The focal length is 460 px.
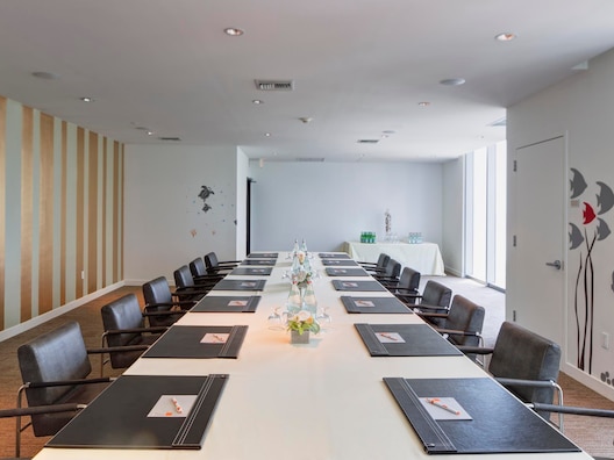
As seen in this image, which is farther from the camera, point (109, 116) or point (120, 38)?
point (109, 116)

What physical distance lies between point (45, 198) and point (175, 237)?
2815 mm

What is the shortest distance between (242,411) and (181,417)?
0.18 metres

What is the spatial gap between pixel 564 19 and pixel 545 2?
0.32 meters

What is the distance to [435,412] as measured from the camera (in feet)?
4.54

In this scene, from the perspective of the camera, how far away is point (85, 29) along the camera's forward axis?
3065mm

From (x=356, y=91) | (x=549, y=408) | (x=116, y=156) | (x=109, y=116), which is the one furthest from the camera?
(x=116, y=156)

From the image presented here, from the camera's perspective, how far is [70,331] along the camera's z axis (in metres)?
2.30

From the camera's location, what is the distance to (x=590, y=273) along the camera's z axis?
3.83 meters

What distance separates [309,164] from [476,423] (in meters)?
9.78

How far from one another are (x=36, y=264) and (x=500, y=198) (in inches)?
296

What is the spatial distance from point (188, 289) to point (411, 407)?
326cm

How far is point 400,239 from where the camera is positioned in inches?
431

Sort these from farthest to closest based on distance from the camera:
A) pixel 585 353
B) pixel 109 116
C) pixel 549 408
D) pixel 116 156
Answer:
pixel 116 156 → pixel 109 116 → pixel 585 353 → pixel 549 408

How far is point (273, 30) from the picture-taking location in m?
3.09

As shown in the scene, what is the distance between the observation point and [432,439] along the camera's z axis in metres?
1.22

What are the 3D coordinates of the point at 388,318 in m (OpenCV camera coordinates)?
(0.47, 0.51, 2.64)

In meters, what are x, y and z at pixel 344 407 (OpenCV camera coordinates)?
(0.12, 0.55, 1.42)

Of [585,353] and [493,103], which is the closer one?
[585,353]

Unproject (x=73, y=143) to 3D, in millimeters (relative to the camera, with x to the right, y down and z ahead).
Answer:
(-3327, -1236, 6500)

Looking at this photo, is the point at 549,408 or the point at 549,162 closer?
the point at 549,408

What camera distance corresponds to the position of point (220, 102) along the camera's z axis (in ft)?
16.7

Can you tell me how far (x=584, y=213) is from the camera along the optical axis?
391 centimetres
